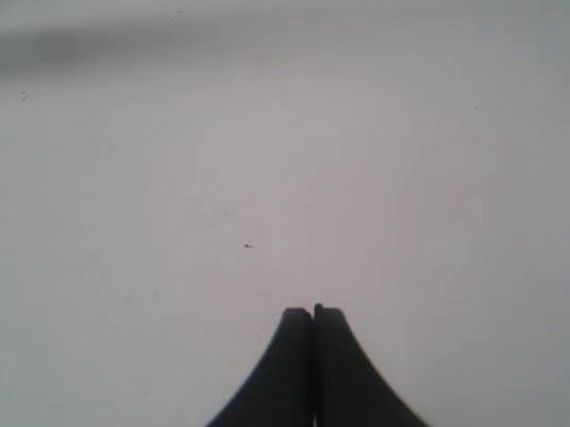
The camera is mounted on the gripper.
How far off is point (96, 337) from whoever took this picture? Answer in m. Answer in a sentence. Point (96, 337) sits 0.25 meters from the camera.
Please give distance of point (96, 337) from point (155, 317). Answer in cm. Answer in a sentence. A straight line from point (96, 337) to point (155, 317) would be 3 centimeters long.
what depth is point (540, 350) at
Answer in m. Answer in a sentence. Point (540, 350) sits 0.23 meters from the camera.
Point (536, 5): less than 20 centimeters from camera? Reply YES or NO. NO.
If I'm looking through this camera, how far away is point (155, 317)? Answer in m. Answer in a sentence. The camera sees point (155, 317) at a depth of 0.26 meters.
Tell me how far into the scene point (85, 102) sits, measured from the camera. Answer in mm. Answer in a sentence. The estimated depth of point (85, 102) from the camera is 414 millimeters.
